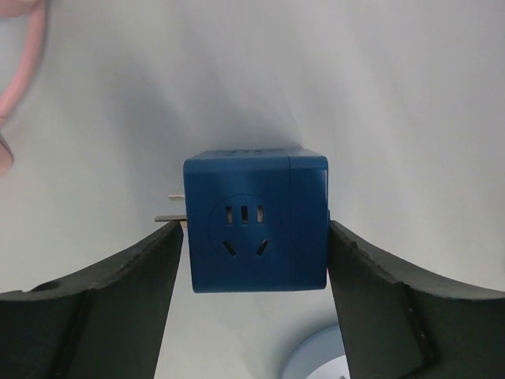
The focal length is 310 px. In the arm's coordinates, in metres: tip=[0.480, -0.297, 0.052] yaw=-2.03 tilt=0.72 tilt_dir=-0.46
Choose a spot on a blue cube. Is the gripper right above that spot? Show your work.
Blue cube: pixel (258, 217)
Spot straight below the gripper: (251, 228)
Error right in the image ≈ 0.003 m
Error up in the image ≈ 0.010 m
Image right, in the arm's axes = (cos(yaw), sin(yaw)) = (cos(-2.03), sin(-2.03)) = (-0.443, -0.896)
Image up, in the arm's axes = (-sin(yaw), cos(yaw)) = (0.896, -0.443)
Move = error right × image right + error up × image up = 0.003 × (-0.443, -0.896) + 0.010 × (0.896, -0.443) = (0.008, -0.007) m
Target = tip + move = (0.480, -0.297) + (0.008, -0.007) = (0.488, -0.304) m
Length of the move = √(0.008² + (-0.007)²) = 0.011 m
Lined up (within 0.02 m)? 0.011 < 0.02, so yes
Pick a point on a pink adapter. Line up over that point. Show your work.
Pink adapter: pixel (32, 43)
Spot straight below the gripper: (251, 228)
Error right in the image ≈ -0.115 m
Error up in the image ≈ 0.094 m
Image right, in the arm's axes = (cos(yaw), sin(yaw)) = (cos(-2.03), sin(-2.03)) = (-0.443, -0.896)
Image up, in the arm's axes = (-sin(yaw), cos(yaw)) = (0.896, -0.443)
Move = error right × image right + error up × image up = -0.115 × (-0.443, -0.896) + 0.094 × (0.896, -0.443) = (0.135, 0.061) m
Target = tip + move = (0.480, -0.297) + (0.135, 0.061) = (0.615, -0.236) m
Length of the move = √(0.135² + 0.061²) = 0.148 m
Lined up before moving (within 0.02 m)? 0.148 ≥ 0.02, so no
